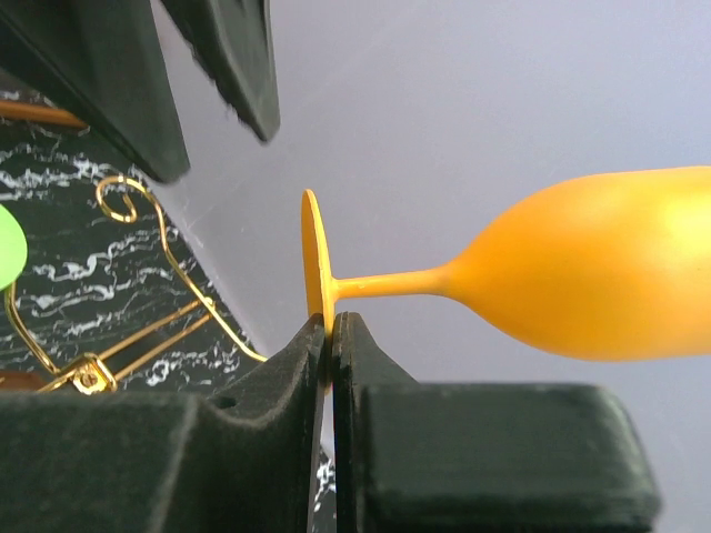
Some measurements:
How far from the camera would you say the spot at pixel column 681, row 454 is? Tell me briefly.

The z-distance from the camera to the spot at pixel column 681, row 454 is 0.031 metres.

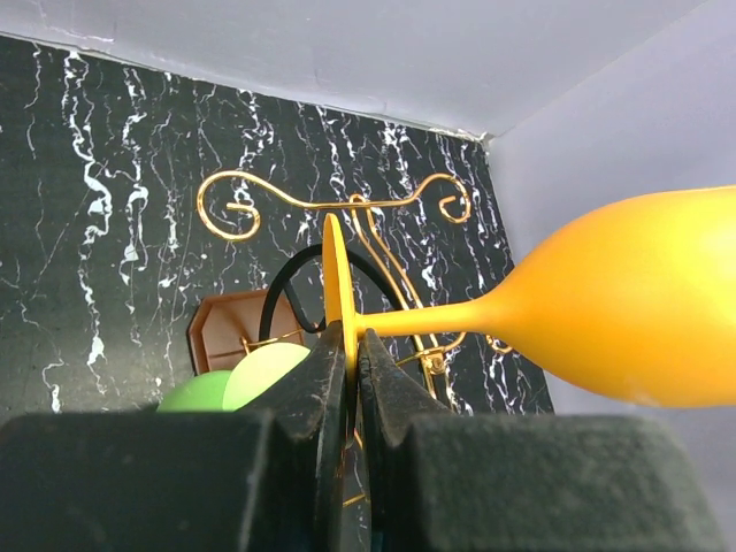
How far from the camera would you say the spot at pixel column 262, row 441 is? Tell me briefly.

The z-distance from the camera to the spot at pixel column 262, row 441 is 0.037 metres.

